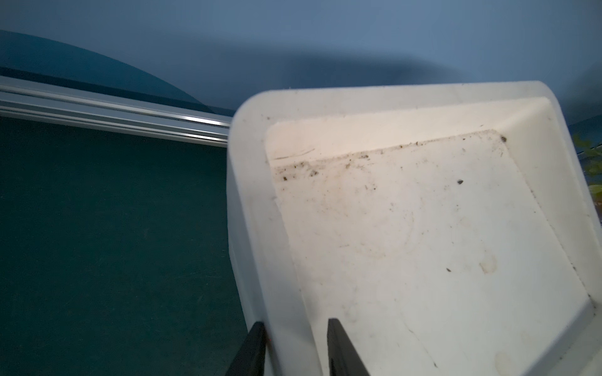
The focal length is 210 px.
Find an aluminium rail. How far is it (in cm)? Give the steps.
Position in the image: (113, 120)
Edges: (109, 130), (115, 96)
Span in the image = √((115 - 109)² + (130 - 96)²) = 35 px
Physical span ≈ 4.1 cm
Distance from the camera = focal length × physical span / span in the image = 210 × 4.1 / 35 = 24.6 cm
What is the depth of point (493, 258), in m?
0.15
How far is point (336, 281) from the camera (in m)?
0.11
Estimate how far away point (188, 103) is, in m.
0.31
